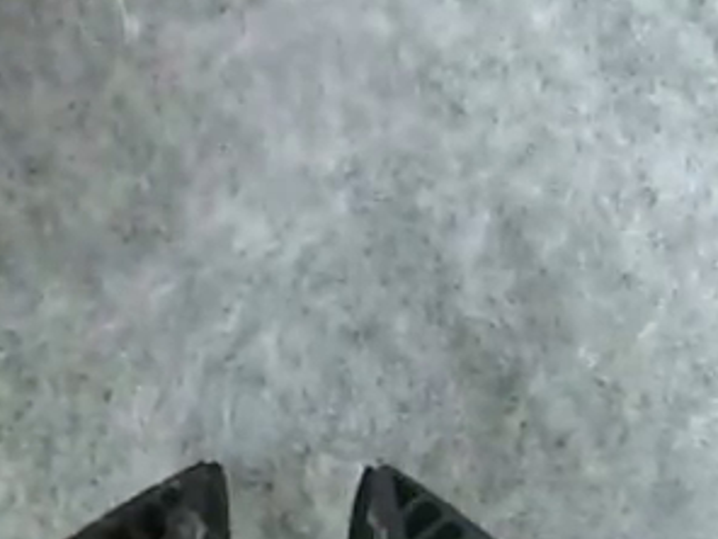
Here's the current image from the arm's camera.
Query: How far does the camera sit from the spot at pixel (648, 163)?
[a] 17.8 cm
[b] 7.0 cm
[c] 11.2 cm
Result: [a] 17.8 cm
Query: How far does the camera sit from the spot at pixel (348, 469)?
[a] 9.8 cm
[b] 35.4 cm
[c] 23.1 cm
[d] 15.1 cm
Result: [d] 15.1 cm
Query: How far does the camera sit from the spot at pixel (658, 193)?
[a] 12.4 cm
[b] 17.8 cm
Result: [b] 17.8 cm
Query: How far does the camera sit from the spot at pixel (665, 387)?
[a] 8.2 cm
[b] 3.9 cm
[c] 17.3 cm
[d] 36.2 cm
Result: [c] 17.3 cm
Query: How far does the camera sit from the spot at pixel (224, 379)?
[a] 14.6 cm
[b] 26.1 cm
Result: [a] 14.6 cm
